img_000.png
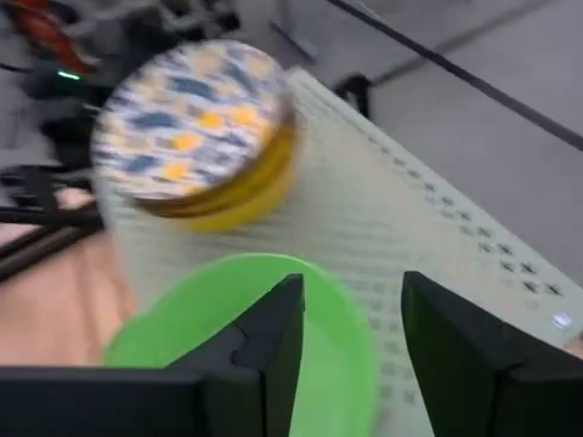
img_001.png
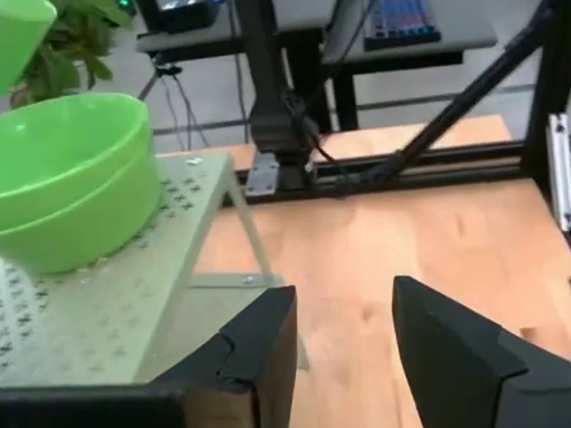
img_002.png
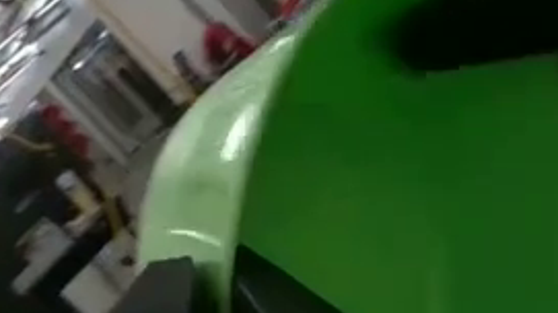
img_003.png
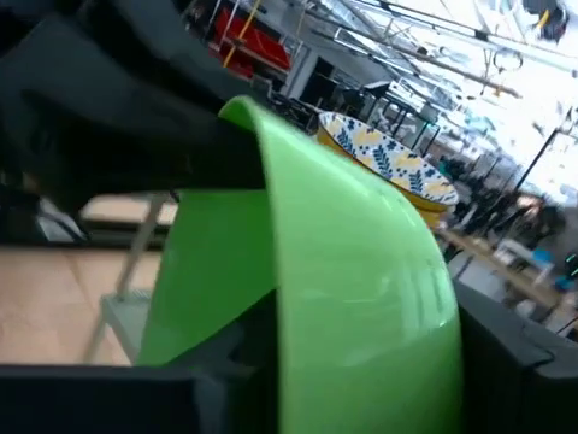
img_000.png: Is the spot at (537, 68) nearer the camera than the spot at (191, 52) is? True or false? false
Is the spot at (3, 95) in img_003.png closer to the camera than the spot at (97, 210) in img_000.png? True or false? true
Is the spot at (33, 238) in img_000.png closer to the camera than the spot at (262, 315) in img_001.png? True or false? false
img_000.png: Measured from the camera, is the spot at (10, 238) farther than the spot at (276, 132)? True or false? true
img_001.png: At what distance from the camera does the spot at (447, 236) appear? approx. 21.9in
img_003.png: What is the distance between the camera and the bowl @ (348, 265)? approx. 2.8in
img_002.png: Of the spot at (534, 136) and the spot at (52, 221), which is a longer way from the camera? the spot at (52, 221)
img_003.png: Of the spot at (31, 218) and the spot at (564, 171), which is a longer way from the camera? the spot at (564, 171)
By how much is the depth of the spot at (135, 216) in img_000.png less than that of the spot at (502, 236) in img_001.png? 9.0in
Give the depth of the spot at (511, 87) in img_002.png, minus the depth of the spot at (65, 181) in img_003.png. 1.9in
